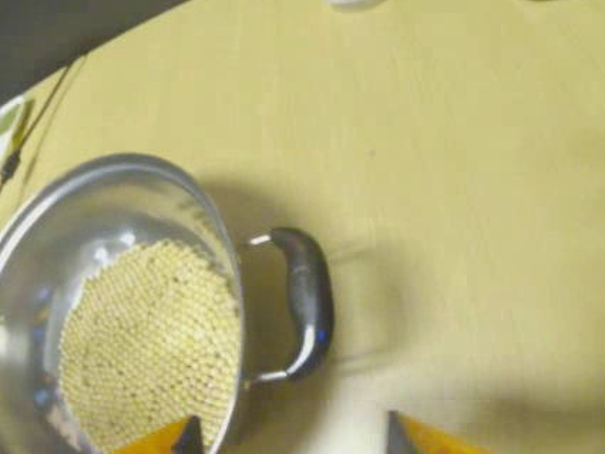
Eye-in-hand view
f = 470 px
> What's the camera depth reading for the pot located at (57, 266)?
34.5cm
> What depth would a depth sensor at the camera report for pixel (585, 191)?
23.2cm
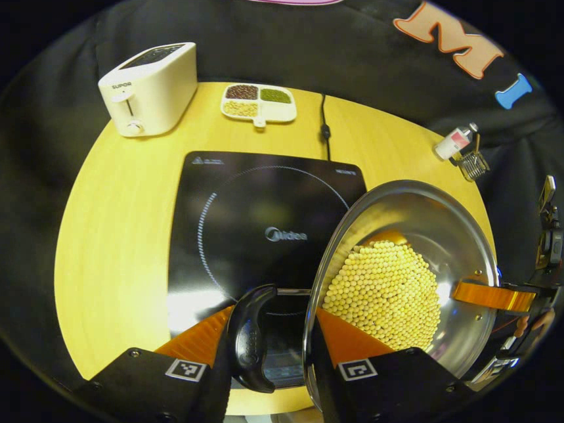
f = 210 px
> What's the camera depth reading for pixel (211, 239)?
21.9cm
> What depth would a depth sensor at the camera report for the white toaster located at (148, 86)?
19.5cm
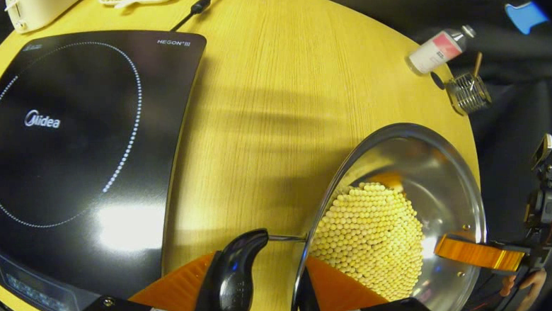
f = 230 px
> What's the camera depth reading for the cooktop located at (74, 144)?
12.6cm
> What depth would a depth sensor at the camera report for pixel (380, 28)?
39.8cm
